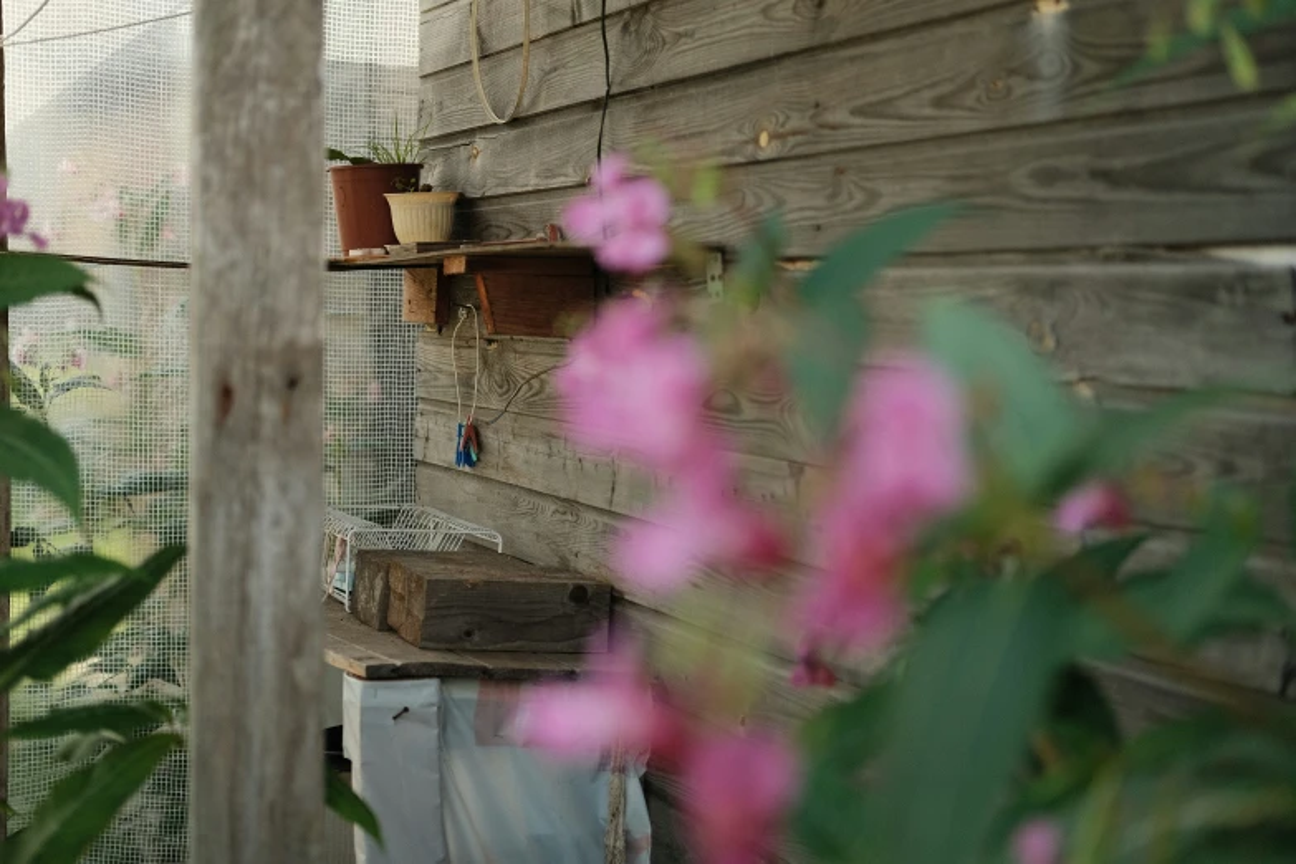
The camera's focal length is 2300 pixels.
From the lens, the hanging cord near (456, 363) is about 433 cm away.
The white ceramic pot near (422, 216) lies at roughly 414 cm from the camera.
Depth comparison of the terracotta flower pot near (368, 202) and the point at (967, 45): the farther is the terracotta flower pot near (368, 202).
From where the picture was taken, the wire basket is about 435 cm away.
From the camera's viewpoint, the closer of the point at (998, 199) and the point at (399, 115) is the point at (998, 199).
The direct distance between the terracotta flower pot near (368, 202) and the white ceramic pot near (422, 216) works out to 13 cm.
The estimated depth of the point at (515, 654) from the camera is 376 cm.
